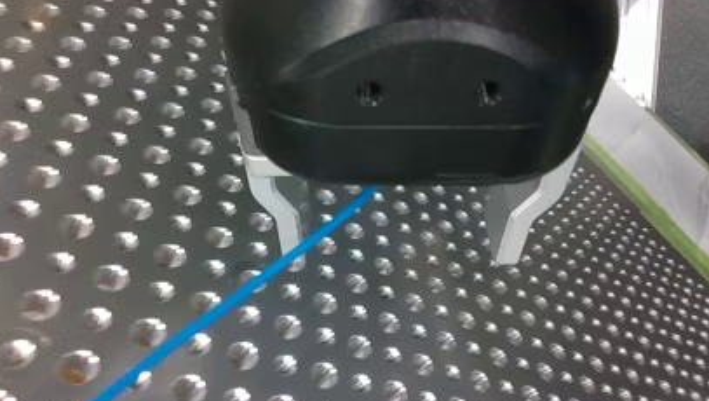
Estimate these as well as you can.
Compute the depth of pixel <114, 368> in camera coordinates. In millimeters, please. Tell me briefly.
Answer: Looks like 138 mm.
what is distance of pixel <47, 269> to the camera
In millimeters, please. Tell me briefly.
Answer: The depth is 146 mm.
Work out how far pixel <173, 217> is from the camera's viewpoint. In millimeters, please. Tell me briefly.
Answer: About 181 mm from the camera.
